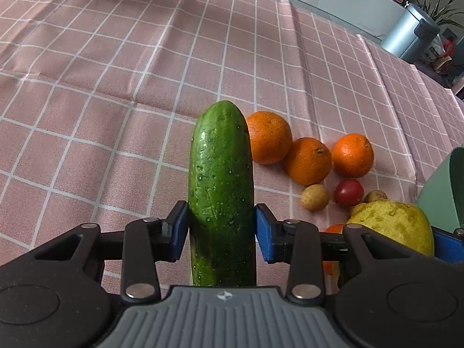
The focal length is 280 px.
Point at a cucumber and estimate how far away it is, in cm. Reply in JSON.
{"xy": [221, 191], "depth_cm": 12.2}
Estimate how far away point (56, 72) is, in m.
0.231
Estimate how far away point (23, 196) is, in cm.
16.5
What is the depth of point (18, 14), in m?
0.261
